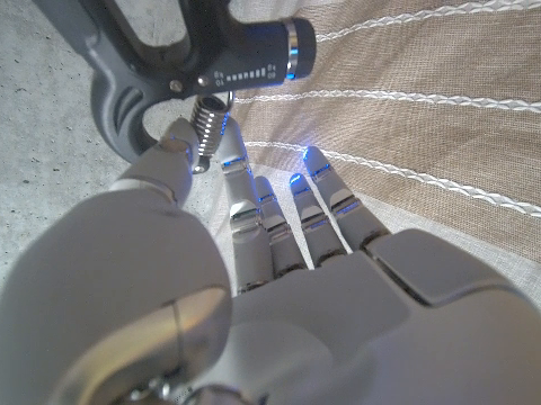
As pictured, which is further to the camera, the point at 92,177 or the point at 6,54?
the point at 92,177

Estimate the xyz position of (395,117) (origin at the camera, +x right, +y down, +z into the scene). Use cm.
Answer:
(20.5, -12.8, 40.3)

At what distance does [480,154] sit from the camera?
1.042 ft

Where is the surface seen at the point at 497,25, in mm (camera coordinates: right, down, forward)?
(289, -207, 307)

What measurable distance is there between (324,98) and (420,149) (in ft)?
0.70

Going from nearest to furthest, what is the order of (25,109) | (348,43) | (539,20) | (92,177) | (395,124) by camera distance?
(539,20) < (395,124) < (348,43) < (25,109) < (92,177)

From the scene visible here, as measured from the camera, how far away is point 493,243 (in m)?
0.31

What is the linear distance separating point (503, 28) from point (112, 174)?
0.81 meters

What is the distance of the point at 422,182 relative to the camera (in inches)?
14.60

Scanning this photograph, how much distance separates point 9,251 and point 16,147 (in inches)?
9.07

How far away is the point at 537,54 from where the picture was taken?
281 mm

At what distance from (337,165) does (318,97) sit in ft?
0.46

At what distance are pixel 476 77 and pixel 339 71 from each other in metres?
0.22

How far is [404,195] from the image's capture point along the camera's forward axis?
391 millimetres

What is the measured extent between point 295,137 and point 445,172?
12.01 inches

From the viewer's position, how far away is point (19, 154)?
56.5 cm

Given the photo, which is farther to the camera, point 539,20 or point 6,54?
point 6,54

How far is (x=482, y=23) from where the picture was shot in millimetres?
317

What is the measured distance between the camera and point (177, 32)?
646mm

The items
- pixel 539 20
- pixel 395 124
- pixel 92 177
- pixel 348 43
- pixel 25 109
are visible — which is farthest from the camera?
pixel 92 177

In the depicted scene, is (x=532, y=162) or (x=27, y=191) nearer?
(x=532, y=162)

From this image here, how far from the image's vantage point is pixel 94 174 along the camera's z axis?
66.5 centimetres

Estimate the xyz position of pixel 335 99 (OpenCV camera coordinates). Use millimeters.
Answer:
(127, -182, 485)
